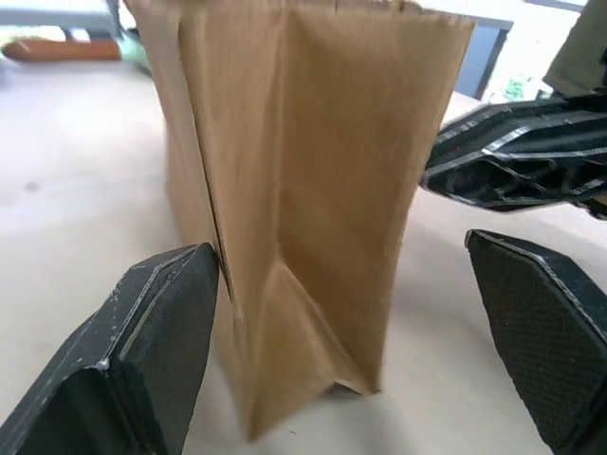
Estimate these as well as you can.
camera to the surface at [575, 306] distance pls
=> 2.5 in.
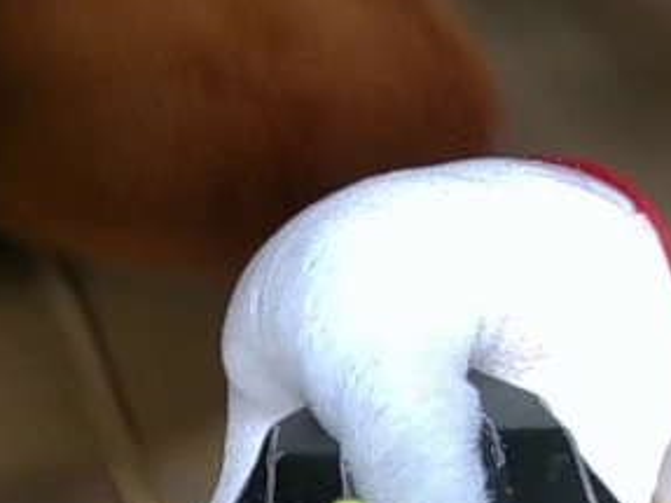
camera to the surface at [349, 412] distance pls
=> 2.9 in.
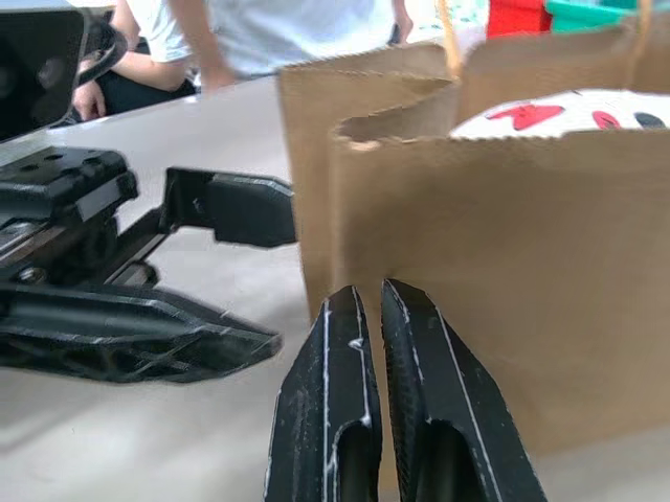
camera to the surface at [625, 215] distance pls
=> 3.3 in.
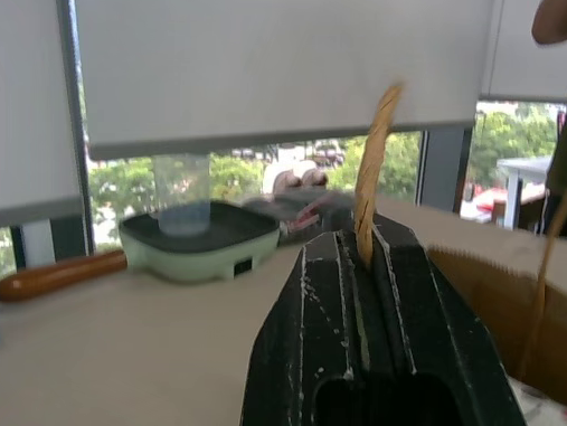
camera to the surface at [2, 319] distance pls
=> 17.3 in.
